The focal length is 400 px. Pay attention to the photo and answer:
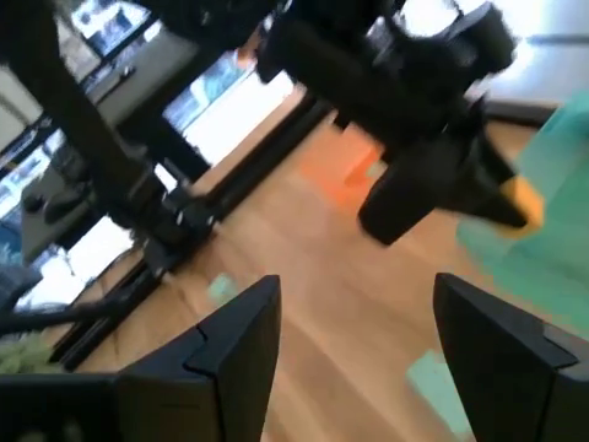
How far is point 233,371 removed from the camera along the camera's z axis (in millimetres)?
69

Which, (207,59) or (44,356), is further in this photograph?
(207,59)

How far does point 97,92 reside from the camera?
119.8 centimetres

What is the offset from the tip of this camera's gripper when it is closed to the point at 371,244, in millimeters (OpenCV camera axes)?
(68, 8, 335)

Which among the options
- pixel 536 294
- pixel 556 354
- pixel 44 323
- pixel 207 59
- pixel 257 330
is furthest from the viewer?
pixel 207 59

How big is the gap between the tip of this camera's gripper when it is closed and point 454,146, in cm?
17.3

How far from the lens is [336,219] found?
1.654 ft

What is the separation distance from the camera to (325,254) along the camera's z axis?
0.474 m

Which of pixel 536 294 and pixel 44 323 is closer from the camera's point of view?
pixel 536 294

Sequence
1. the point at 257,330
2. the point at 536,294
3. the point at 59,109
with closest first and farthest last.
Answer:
1. the point at 257,330
2. the point at 536,294
3. the point at 59,109

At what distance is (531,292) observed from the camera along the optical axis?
31.0 cm

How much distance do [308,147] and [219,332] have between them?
598mm

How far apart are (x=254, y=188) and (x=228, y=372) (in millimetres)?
610

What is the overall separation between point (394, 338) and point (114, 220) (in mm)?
424

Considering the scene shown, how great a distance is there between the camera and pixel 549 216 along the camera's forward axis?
34.1 cm

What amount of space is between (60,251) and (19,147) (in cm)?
240.6

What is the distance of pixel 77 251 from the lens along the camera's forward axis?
0.923 meters

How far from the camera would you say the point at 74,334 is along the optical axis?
0.654 meters

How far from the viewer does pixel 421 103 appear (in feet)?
0.806

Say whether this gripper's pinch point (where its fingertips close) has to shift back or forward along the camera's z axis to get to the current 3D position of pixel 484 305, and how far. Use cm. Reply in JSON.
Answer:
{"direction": "back", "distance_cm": 2.7}

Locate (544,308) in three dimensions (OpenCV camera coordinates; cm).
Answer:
(19.6, 6.9, 29.8)

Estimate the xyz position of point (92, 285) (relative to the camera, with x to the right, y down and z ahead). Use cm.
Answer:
(-37.6, 12.1, 77.3)

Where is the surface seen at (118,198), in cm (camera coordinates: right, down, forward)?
(-23.4, -3.0, 55.1)

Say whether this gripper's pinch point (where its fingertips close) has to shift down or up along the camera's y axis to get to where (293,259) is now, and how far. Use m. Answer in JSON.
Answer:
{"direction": "down", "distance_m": 0.030}

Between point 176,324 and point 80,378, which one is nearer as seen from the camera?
point 80,378

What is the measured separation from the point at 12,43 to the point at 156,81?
0.573 metres

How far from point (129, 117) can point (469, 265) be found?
0.798 meters
